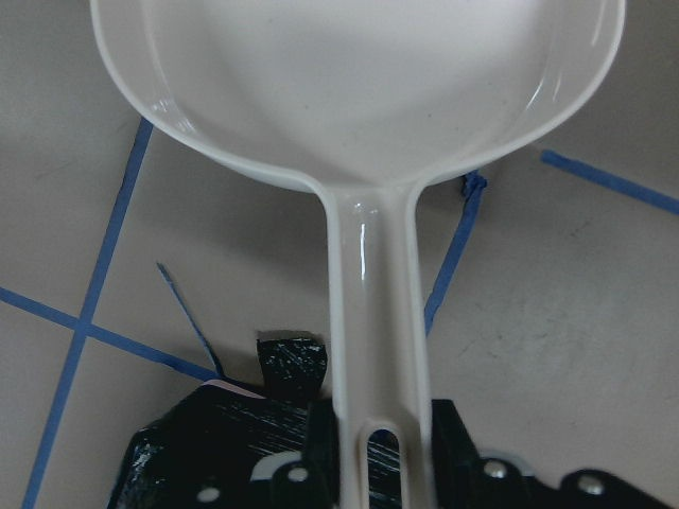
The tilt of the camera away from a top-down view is 7°.
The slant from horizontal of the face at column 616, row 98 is 0°.
